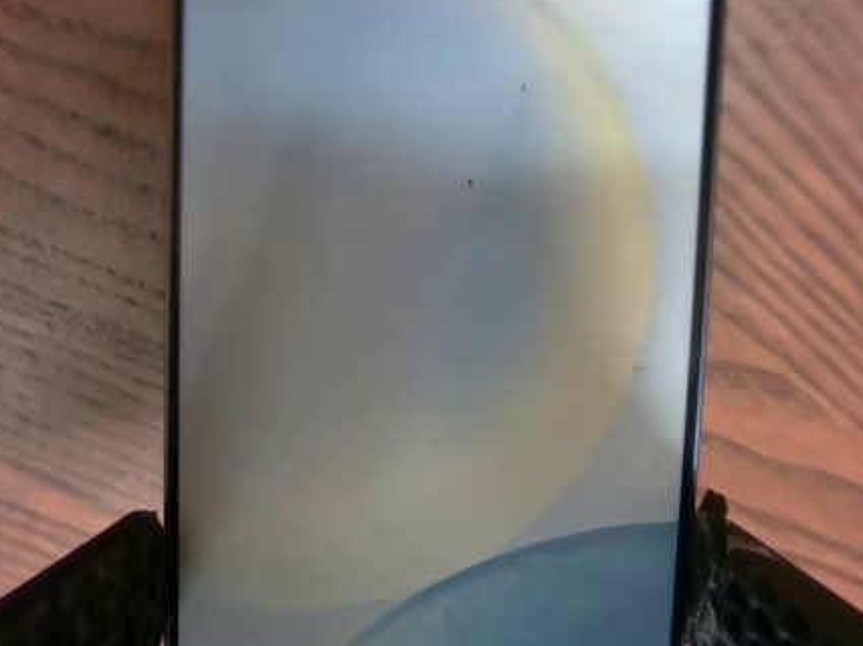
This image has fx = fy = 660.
the phone left or right of hand	left
the phone distance from viewpoint (centimeters)	9.1
